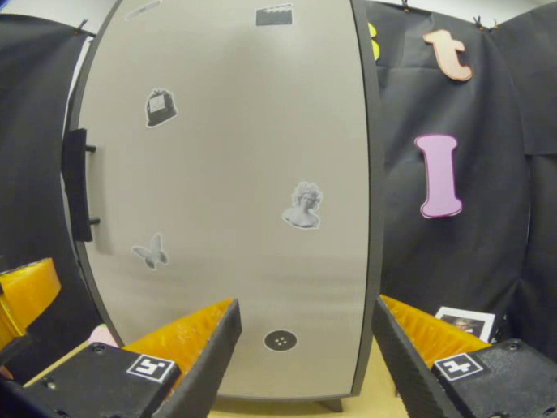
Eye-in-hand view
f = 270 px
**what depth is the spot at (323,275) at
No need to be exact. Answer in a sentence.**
The distance from the camera to the spot at (323,275) is 25cm.

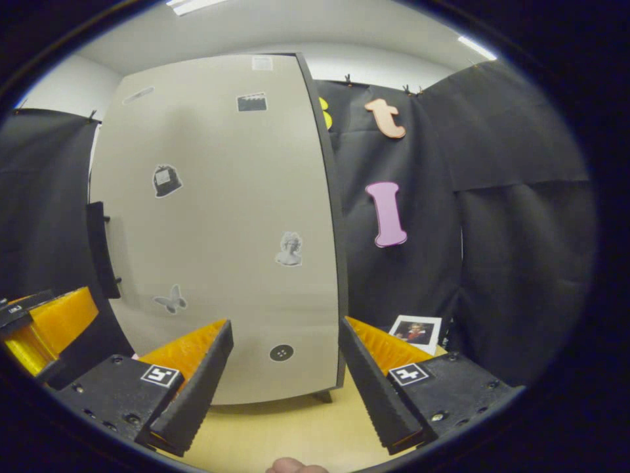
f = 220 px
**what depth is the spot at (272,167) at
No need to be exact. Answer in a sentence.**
The distance from the camera to the spot at (272,167) is 23cm.

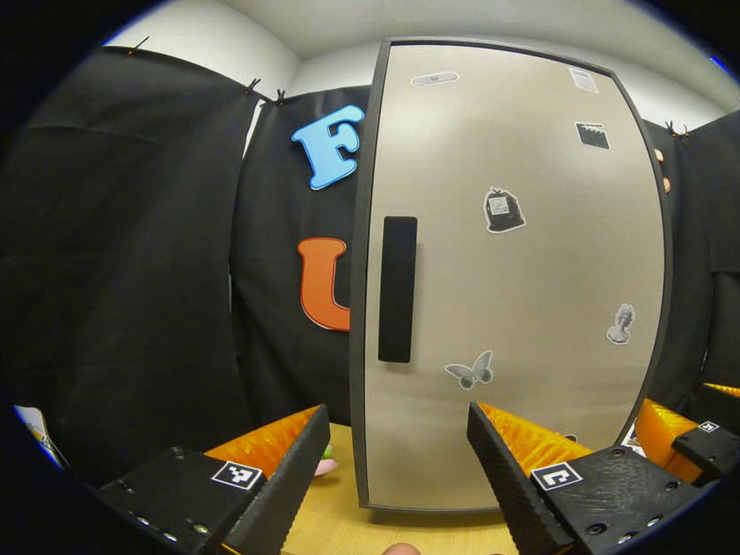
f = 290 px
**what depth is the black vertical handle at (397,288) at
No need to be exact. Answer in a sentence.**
The distance from the camera to the black vertical handle at (397,288) is 26cm.

